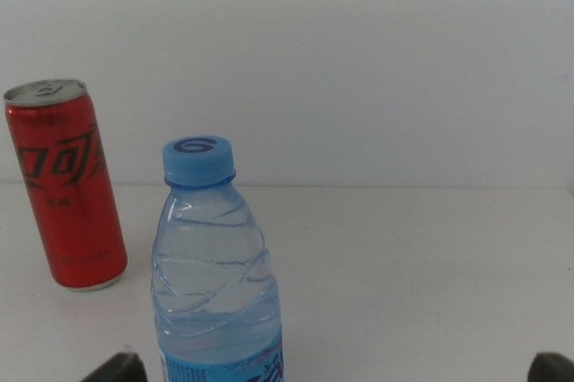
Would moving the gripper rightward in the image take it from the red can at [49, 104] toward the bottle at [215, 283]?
yes

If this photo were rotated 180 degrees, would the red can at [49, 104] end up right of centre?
yes

